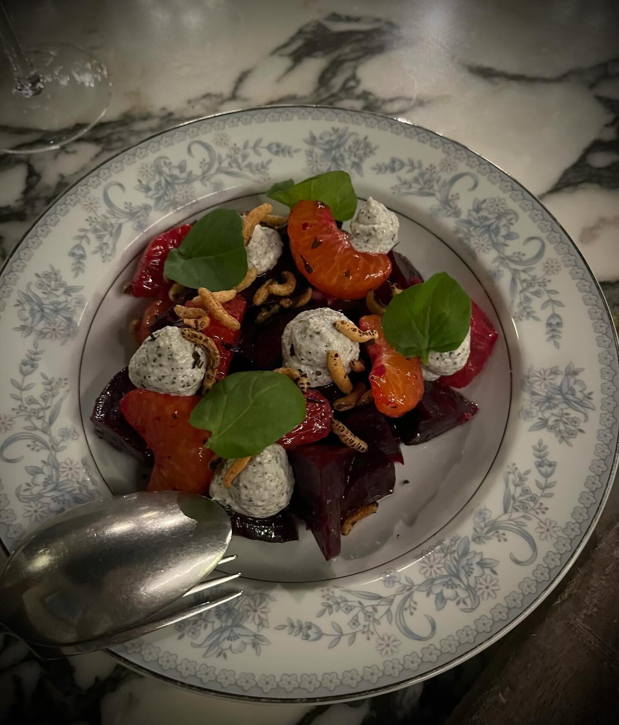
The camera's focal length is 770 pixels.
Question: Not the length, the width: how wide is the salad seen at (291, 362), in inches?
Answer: 6.2

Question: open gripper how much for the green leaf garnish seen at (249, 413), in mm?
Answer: 30

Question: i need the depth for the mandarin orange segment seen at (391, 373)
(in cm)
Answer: 31.5

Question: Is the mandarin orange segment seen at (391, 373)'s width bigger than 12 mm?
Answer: yep

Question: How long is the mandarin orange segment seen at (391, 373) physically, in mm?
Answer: 43

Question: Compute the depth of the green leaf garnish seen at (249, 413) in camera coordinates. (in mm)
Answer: 286

